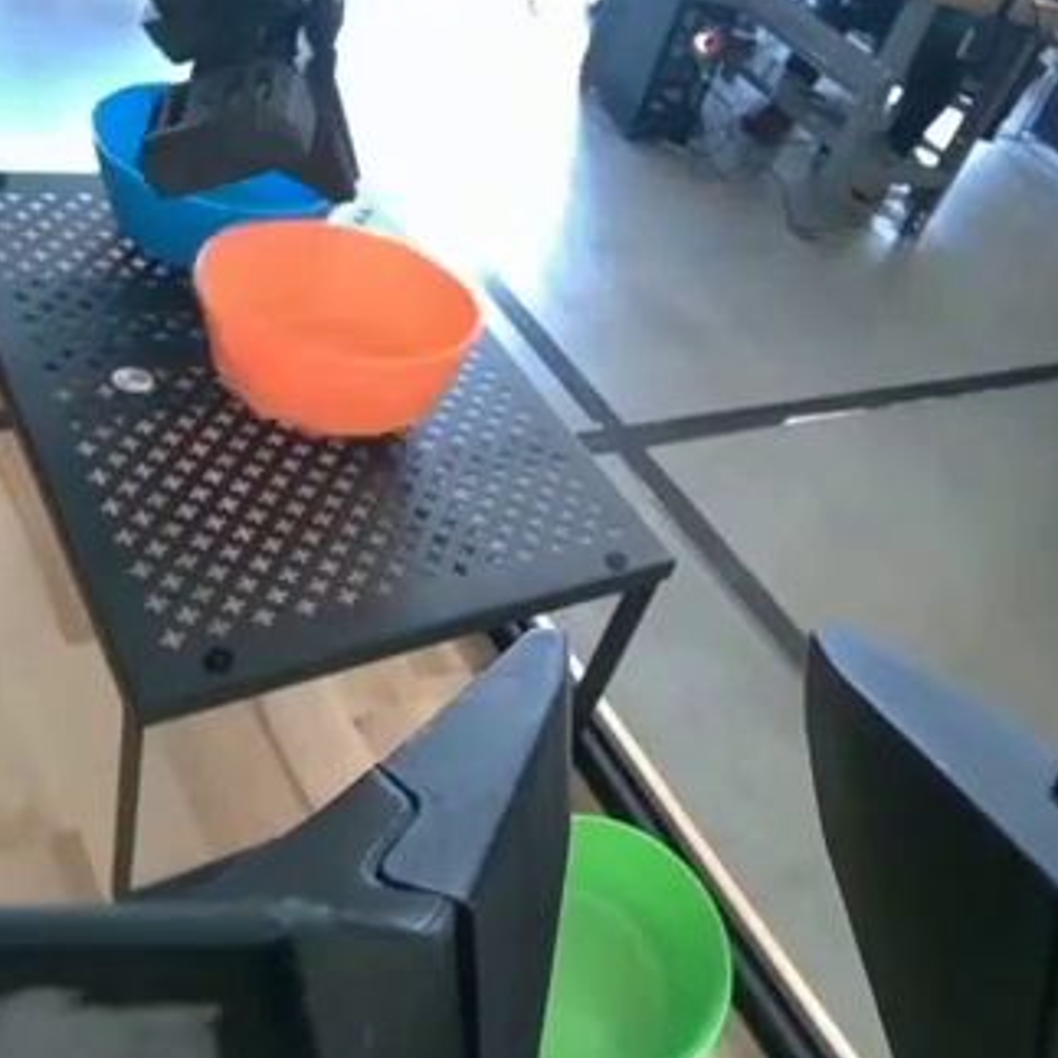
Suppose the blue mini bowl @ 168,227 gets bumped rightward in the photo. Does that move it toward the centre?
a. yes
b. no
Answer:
a.
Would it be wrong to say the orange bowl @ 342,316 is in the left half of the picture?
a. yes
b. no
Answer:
b.
